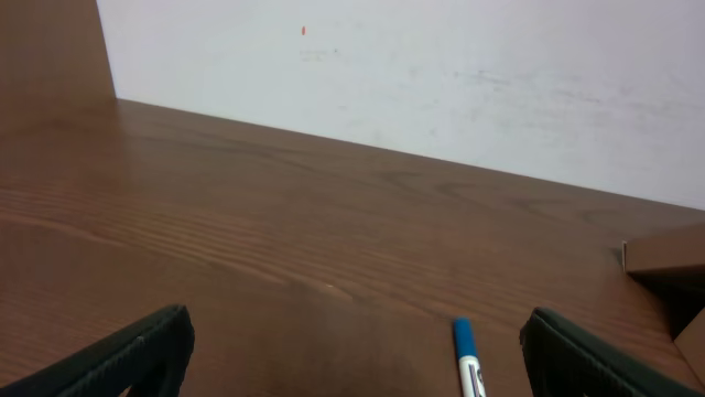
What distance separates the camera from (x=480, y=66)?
0.538 m

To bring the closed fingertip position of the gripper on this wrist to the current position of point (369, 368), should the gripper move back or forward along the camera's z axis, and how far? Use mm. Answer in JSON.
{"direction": "forward", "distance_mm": 171}

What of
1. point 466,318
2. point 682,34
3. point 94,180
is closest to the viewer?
point 466,318

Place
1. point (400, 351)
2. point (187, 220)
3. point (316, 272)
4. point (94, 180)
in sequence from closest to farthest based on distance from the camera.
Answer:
point (400, 351), point (316, 272), point (187, 220), point (94, 180)

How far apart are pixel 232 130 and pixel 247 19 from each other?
0.180m

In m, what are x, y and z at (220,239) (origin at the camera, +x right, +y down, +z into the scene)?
(-0.140, 0.042, 0.372)

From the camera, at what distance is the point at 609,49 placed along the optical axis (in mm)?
498

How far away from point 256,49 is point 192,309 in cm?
45.0

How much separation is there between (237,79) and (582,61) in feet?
1.783

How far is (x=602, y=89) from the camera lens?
52.4 cm

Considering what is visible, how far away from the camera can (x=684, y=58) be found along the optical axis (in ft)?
1.603

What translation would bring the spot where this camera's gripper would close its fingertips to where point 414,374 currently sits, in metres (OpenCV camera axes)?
(0.045, 0.098, 0.172)

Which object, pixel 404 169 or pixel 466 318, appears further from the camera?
pixel 404 169

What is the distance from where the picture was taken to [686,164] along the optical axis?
557 millimetres

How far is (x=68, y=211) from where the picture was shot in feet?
1.248

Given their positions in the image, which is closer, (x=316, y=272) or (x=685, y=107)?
(x=316, y=272)

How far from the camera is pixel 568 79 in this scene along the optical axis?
1.725 feet

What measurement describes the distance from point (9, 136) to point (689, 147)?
1.008m

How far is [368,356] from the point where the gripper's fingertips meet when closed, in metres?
0.201

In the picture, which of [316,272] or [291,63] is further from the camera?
[291,63]

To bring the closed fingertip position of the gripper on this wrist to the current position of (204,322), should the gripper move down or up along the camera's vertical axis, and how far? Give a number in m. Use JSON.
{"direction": "down", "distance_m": 0.064}

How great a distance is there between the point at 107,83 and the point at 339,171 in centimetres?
48.1

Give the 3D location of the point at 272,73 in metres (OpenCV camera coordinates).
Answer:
(-0.140, -0.213, 0.603)

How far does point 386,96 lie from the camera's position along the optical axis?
58.7 centimetres

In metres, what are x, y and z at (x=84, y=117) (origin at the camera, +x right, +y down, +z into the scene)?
(-0.454, -0.137, 0.593)

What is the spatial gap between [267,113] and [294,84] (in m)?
0.077

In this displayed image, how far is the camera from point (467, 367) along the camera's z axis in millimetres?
262
